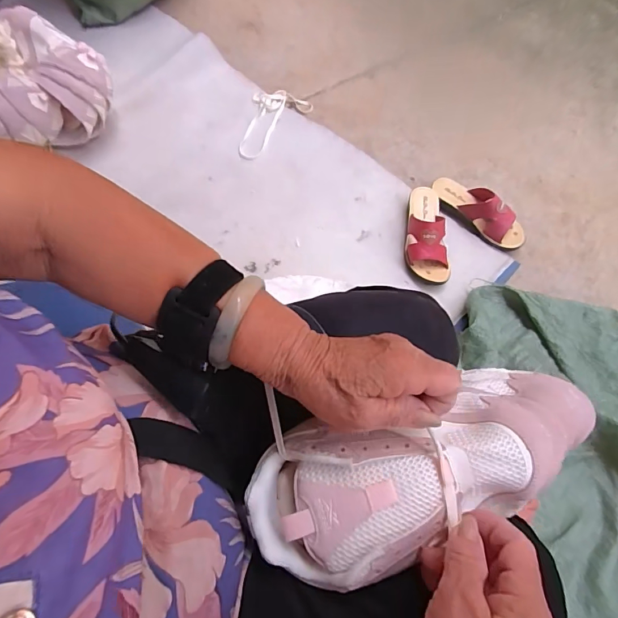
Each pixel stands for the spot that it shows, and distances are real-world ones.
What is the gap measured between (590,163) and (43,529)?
1230 mm

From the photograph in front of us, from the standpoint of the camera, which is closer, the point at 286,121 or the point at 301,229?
the point at 301,229

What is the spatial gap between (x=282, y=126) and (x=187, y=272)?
2.898 feet

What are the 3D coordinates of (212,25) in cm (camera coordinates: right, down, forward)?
(-26.9, -79.2, 117.6)

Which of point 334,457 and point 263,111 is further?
point 263,111

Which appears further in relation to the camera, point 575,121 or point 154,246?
point 575,121

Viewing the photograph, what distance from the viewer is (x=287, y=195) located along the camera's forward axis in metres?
0.942

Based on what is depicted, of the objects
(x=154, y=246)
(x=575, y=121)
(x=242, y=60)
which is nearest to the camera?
(x=154, y=246)

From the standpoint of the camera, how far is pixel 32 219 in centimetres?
23.9

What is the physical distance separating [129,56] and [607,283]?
4.285ft

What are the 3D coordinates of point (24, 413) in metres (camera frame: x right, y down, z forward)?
(-0.119, 0.044, 0.176)

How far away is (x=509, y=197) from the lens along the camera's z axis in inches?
38.86

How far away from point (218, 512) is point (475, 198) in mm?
860

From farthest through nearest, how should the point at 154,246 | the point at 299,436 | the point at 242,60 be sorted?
the point at 242,60 → the point at 299,436 → the point at 154,246

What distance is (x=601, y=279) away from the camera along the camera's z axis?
874 millimetres

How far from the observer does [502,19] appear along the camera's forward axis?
1.229 meters

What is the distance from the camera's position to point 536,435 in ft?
0.951

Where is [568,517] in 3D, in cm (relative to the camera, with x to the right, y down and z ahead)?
(43.1, 34.6, 68.4)

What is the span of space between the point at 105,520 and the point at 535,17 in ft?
5.316

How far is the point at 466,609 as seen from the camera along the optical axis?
0.209 m

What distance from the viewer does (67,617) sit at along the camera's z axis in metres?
0.166

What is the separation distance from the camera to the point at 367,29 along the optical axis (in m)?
1.146

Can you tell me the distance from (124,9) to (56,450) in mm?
1365
